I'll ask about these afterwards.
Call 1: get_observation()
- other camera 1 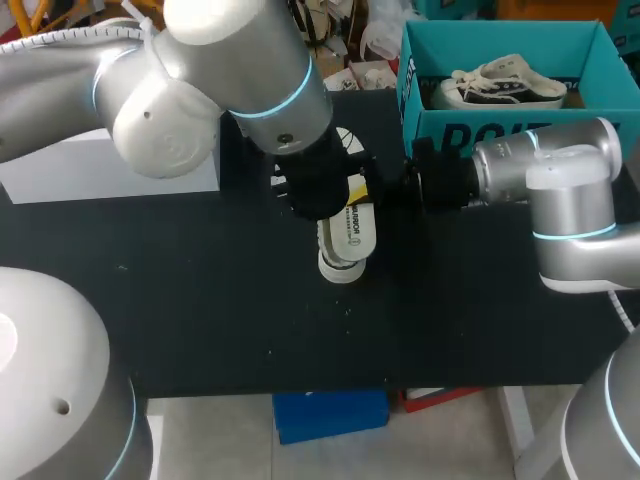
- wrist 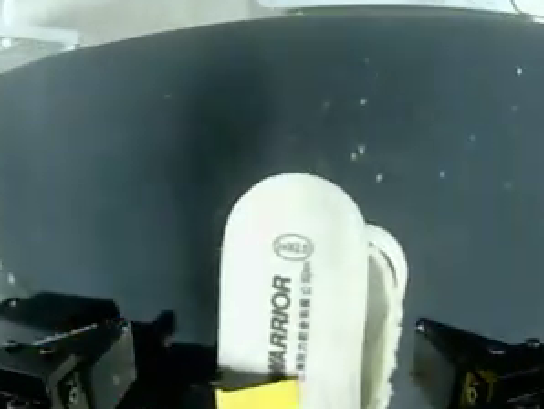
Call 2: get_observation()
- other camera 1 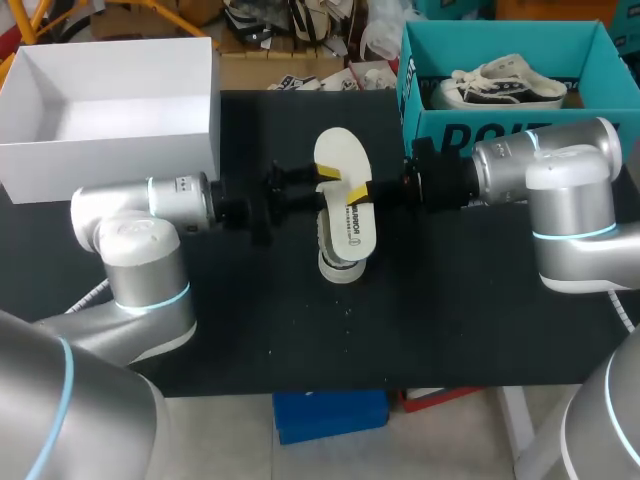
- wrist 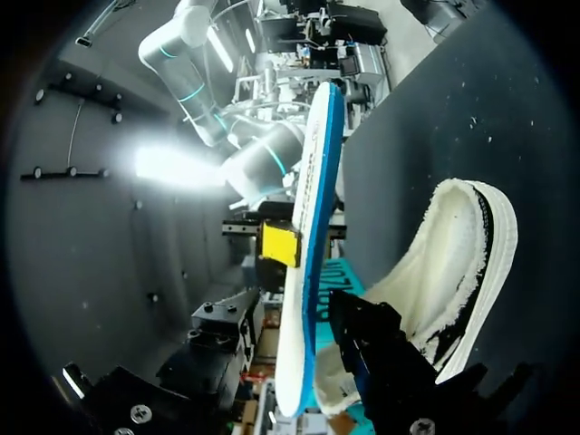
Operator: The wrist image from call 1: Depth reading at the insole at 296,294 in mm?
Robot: 168 millimetres
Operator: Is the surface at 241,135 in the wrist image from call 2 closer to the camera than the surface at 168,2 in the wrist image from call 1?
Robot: Yes
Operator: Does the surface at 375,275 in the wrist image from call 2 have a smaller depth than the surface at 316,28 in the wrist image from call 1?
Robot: No
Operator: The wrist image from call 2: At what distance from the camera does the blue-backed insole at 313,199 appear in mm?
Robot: 89 millimetres
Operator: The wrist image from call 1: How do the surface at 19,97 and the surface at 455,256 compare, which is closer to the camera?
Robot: The surface at 455,256
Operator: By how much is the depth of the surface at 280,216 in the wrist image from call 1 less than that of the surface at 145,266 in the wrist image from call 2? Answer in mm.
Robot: 1979 millimetres
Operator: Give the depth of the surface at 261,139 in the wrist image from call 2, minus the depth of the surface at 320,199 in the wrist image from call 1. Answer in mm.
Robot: 179 millimetres
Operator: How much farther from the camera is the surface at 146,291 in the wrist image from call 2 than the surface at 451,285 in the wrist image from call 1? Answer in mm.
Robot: 1815 millimetres
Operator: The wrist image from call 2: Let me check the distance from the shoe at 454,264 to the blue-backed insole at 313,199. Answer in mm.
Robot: 149 millimetres
